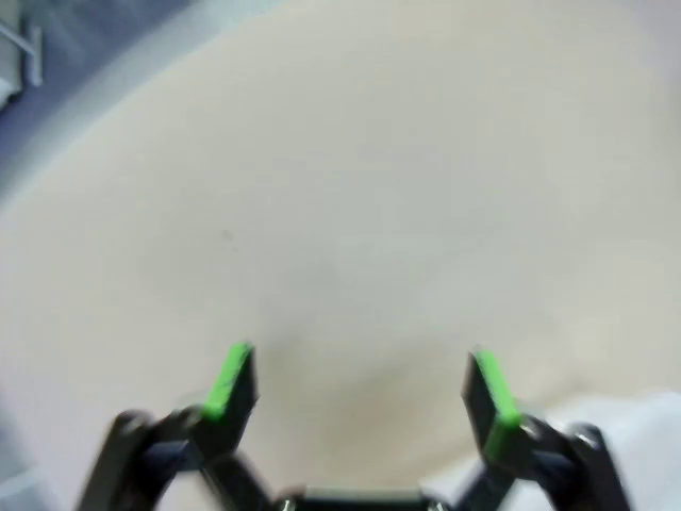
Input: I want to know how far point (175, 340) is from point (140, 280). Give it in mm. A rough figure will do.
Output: 56 mm.
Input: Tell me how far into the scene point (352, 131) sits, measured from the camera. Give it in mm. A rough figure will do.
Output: 276 mm.
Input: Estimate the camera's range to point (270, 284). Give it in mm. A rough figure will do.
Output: 272 mm.
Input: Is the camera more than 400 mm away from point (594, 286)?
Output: No.
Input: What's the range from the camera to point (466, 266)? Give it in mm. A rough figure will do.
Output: 263 mm.
